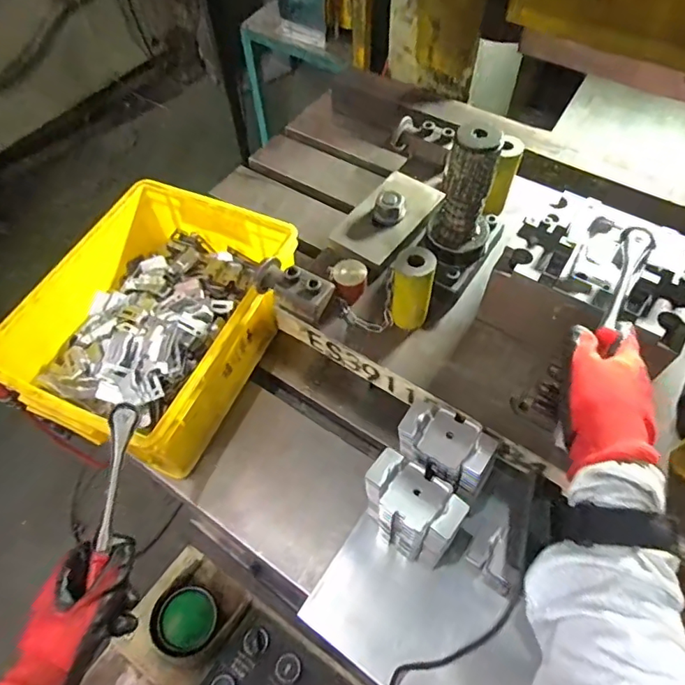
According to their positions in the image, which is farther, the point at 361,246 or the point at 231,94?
the point at 231,94

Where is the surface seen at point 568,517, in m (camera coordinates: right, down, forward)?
(0.150, 0.116, 0.345)

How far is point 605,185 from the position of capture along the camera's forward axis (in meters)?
0.814

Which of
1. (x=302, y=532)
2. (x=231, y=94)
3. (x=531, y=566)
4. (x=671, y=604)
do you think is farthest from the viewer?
(x=231, y=94)

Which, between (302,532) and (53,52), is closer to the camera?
(302,532)

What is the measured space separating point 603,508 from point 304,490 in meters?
0.381

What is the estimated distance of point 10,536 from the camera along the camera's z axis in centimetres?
161.6

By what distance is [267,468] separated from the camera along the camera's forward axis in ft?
2.121

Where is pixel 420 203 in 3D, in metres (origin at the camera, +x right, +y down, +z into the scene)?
(0.100, -0.180, 0.661)

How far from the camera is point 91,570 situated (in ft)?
1.454

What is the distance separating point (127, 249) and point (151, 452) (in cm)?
34.0

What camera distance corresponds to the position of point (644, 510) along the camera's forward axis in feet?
1.050

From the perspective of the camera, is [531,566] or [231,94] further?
[231,94]

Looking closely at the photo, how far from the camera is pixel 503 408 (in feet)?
1.765

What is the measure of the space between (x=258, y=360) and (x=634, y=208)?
0.632 metres

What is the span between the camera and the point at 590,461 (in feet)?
1.118

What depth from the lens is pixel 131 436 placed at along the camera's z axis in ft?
1.592

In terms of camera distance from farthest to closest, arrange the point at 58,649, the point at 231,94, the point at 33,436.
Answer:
the point at 231,94 → the point at 33,436 → the point at 58,649

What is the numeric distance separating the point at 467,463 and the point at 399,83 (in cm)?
77.1

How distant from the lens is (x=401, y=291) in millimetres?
538

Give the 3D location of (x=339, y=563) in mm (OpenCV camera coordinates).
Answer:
(-4, 249, 581)

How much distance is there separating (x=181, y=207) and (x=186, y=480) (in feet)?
1.252

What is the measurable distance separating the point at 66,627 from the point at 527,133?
0.919 m
